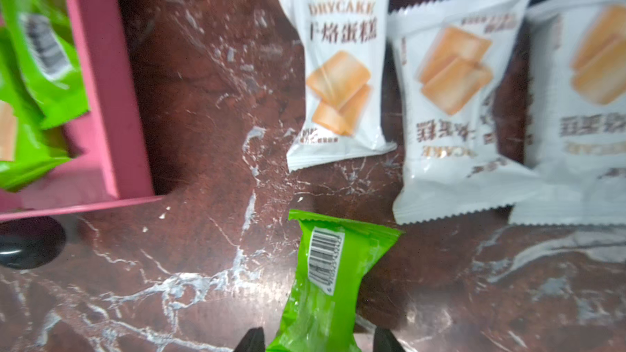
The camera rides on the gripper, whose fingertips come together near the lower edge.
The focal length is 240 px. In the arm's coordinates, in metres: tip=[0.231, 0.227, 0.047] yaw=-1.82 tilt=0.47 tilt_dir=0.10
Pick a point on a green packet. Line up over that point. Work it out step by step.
Green packet: at (342, 246)
Going straight down, the gripper lands at: (321, 329)
Error right in the picture ≈ 0.009 m
Error up in the picture ≈ 0.034 m
Picture right, in the arm's axes = (cos(yaw), sin(yaw)) = (cos(-1.82), sin(-1.82)) = (-0.247, -0.969)
Picture up, in the arm's axes = (-sin(yaw), cos(yaw)) = (0.969, -0.247)
Move = error right · picture right + error up · picture up = 0.009 · (-0.247, -0.969) + 0.034 · (0.969, -0.247) = (0.031, -0.017) m
New position = tip + move = (0.231, 0.227) + (0.031, -0.017) = (0.262, 0.210) m
Length of the move = √(0.031² + (-0.017)²) = 0.035 m
Lined up to begin with (within 0.02 m)? 0.035 ≥ 0.02, so no
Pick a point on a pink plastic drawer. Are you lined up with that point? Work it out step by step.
Pink plastic drawer: at (107, 146)
Going straight down, the gripper lands at: (321, 329)
Error right in the picture ≈ -0.095 m
Error up in the picture ≈ 0.075 m
Picture right, in the arm's axes = (cos(yaw), sin(yaw)) = (cos(-1.82), sin(-1.82)) = (-0.247, -0.969)
Picture up, in the arm's axes = (-sin(yaw), cos(yaw)) = (0.969, -0.247)
Move = error right · picture right + error up · picture up = -0.095 · (-0.247, -0.969) + 0.075 · (0.969, -0.247) = (0.096, 0.074) m
New position = tip + move = (0.231, 0.227) + (0.096, 0.074) = (0.327, 0.301) m
Length of the move = √(0.096² + 0.074²) = 0.121 m
Lined up (within 0.02 m)? 0.121 ≥ 0.02, so no
